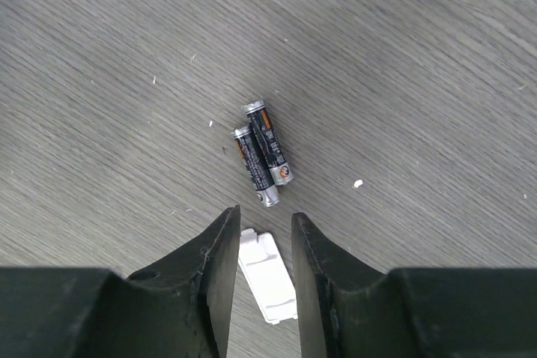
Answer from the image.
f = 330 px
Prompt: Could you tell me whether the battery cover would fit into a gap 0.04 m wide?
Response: yep

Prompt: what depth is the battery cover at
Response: 0.182 m

